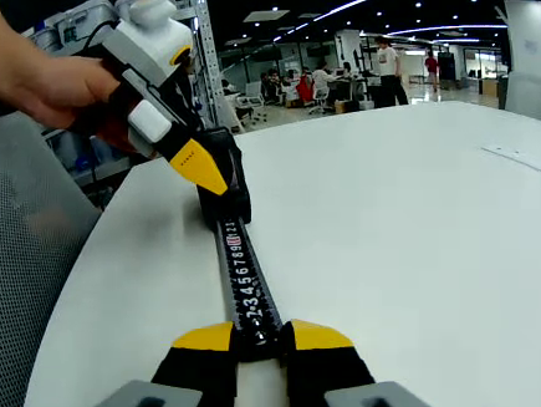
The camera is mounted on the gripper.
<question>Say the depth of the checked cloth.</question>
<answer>checked cloth not visible</answer>
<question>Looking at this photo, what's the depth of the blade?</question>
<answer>about 14.1 cm</answer>
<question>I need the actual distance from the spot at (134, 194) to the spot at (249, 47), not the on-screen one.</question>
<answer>about 620.8 cm</answer>
